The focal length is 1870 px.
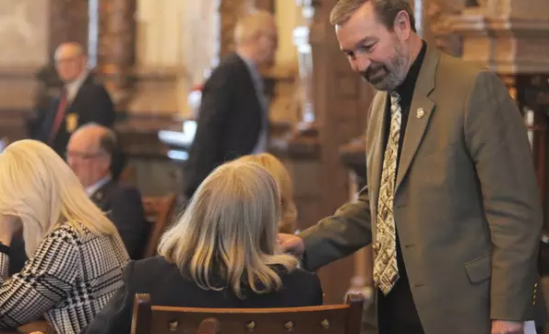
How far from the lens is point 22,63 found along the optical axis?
51.9ft

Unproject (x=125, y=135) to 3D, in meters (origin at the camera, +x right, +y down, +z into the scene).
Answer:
(-1.13, -0.24, 14.12)

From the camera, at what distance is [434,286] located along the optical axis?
440 cm

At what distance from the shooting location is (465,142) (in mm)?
4320

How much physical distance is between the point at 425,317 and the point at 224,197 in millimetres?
664

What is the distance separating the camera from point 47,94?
614 inches

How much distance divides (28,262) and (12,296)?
3.9 inches

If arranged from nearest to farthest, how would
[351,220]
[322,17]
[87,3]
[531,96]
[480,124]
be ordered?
1. [480,124]
2. [351,220]
3. [531,96]
4. [322,17]
5. [87,3]

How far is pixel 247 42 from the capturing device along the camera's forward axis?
28.0 feet

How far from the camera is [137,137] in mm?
14054

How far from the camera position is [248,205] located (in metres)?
4.06

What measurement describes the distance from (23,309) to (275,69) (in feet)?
23.9

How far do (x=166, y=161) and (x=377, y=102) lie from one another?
9.16m

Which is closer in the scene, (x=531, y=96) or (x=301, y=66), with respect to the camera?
(x=531, y=96)

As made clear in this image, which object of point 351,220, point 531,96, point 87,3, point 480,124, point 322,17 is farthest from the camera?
point 87,3

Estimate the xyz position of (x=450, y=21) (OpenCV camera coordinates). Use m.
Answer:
(0.68, -0.56, 7.29)

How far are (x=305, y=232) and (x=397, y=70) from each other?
0.75 metres

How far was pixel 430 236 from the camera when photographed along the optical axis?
4367mm

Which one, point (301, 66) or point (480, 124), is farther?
point (301, 66)

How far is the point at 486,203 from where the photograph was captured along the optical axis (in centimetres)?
426

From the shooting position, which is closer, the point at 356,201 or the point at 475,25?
the point at 356,201

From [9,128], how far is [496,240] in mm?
11598

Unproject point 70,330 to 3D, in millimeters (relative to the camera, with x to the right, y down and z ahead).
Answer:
(-532, 427, 4884)
